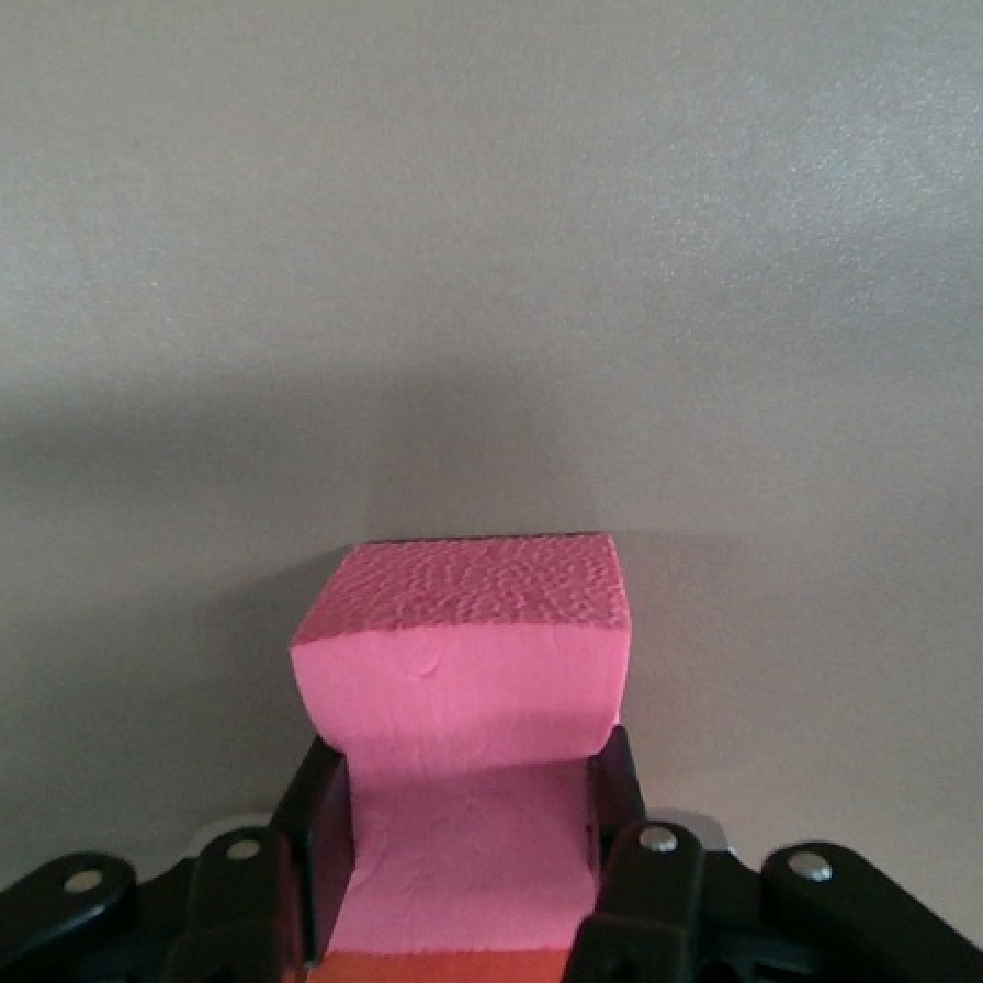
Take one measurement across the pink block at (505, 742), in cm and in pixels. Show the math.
Real size: about 4.5 cm
Edge pixels: (336, 746), (603, 741)
Size in pixels = sqrt((603 - 336)^2 + (746 - 741)^2) = 267 px
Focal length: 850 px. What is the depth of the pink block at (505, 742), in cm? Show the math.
Depth = focal length * real size / size in pixels = 850 * 4.5 / 267 = 14.3 cm
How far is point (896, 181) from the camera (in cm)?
18.3
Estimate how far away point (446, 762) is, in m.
0.142
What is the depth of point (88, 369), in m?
0.193
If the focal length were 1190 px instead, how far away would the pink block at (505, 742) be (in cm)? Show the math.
Depth = focal length * real size / size in pixels = 1190 * 4.5 / 267 = 20.1 cm
